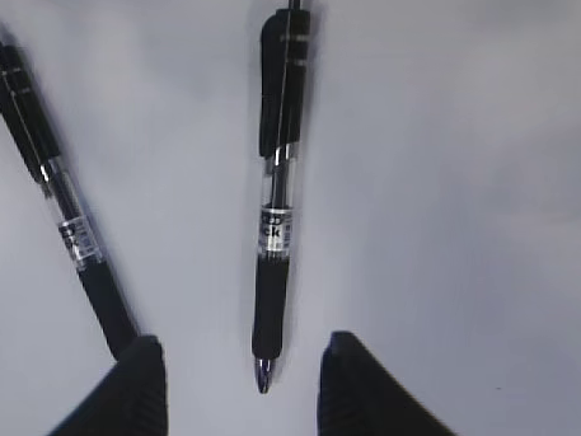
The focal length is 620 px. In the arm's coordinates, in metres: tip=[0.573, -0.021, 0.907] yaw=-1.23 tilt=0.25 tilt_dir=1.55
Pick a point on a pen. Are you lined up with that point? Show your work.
Pen: at (285, 32)
Spot straight below the gripper: (303, 191)
Error right in the image ≈ -0.007 m
Error up in the image ≈ 0.055 m
Image right, in the arm's axes = (cos(yaw), sin(yaw)) = (cos(-1.23), sin(-1.23)) = (0.334, -0.942)
Image up, in the arm's axes = (-sin(yaw), cos(yaw)) = (0.942, 0.334)
Move = error right * image right + error up * image up = -0.007 * (0.334, -0.942) + 0.055 * (0.942, 0.334) = (0.049, 0.025) m
Goal = tip + move = (0.573, -0.021) + (0.049, 0.025) = (0.622, 0.004) m
Length of the move = sqrt(0.049^2 + 0.025^2) = 0.055 m
Lined up (within 0.02 m)? 0.055 >= 0.02, so no
